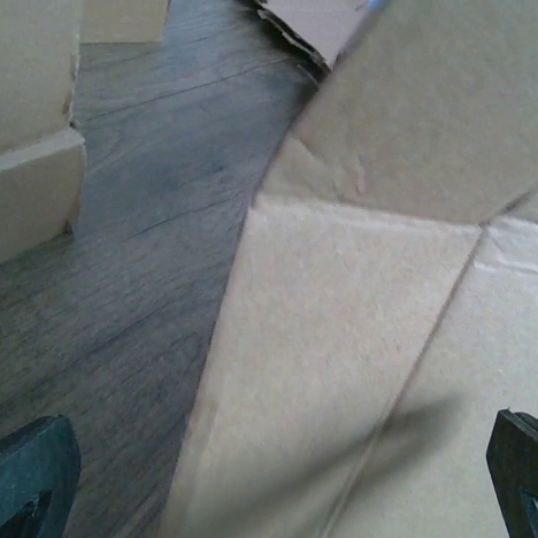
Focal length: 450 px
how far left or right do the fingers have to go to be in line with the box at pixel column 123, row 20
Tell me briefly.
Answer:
121 millimeters left or so.
